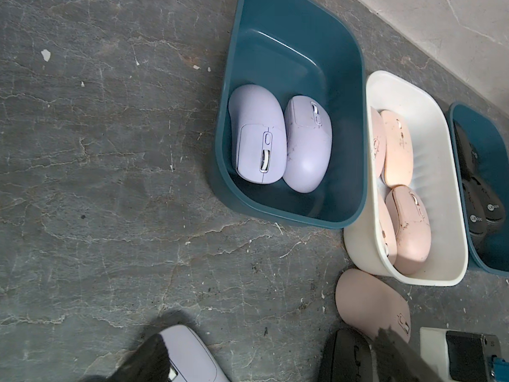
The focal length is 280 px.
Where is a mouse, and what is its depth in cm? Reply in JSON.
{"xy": [256, 113], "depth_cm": 29.0}
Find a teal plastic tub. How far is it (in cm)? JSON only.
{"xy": [295, 53], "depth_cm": 38.0}
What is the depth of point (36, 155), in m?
0.225
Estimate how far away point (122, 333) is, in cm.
22.4
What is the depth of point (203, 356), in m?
0.220
